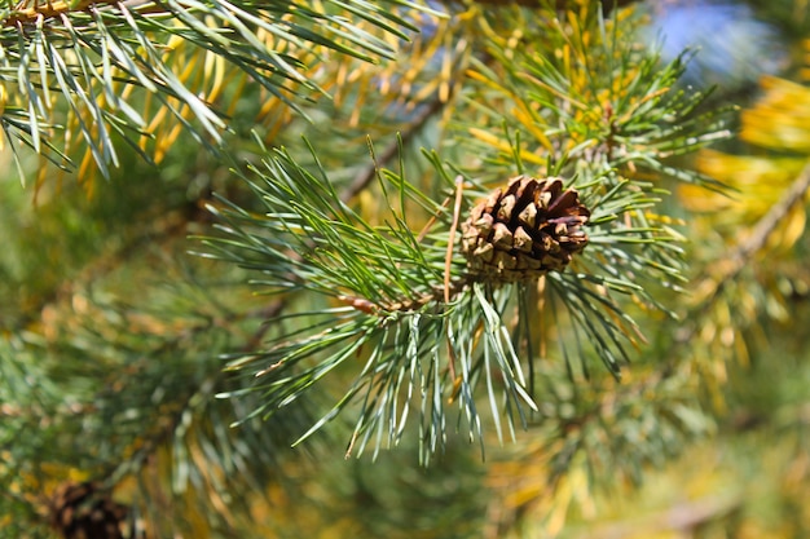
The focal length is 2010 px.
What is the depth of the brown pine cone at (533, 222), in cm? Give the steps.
Opposite edges: (460, 238), (588, 238)
Real span ≈ 3.8 cm
Span in pixels = 588 - 460 = 128 px
Depth = focal length · real span / span in pixels = 2010 · 3.8 / 128 = 59.7 cm
